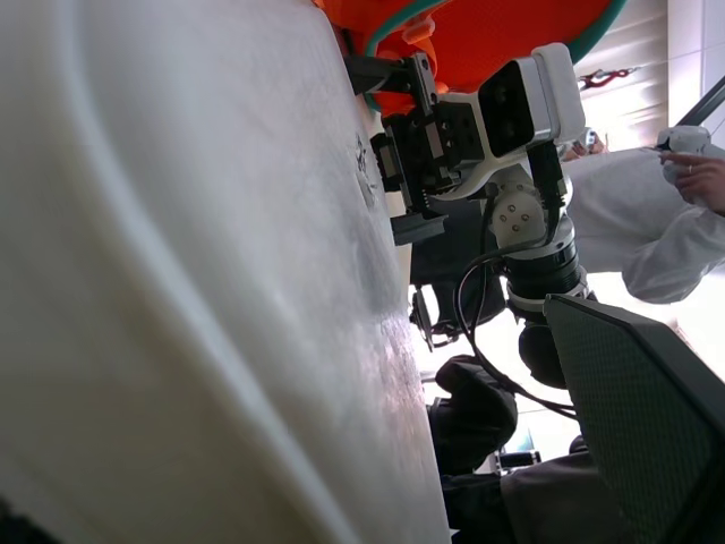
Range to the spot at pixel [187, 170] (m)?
0.084
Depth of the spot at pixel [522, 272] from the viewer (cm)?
34.2
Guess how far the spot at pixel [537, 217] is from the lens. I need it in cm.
29.0
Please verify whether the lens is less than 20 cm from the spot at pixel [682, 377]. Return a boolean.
True
